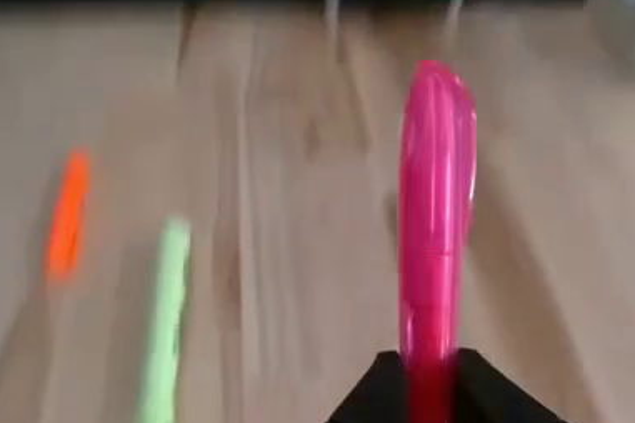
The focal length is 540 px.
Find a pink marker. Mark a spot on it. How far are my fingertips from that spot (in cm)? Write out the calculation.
Where the fingertips would meet: at (434, 372), depth ≈ 10.9 cm
Pink marker: at (439, 157), depth ≈ 8.7 cm
Forward = object depth − fingertip depth = 8.7 − 10.9 = -2.2 cm
Right of the fingertips ≈ -0.1 cm
Down from the fingertips ≈ -3.8 cm
Straight-line distance = √(forward² + right² + down²) = √((-2.2)² + (-0.1)² + (-3.8)²) = 4.4 cm
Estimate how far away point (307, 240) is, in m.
0.323
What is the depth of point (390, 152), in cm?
37.0
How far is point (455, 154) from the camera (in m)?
0.088
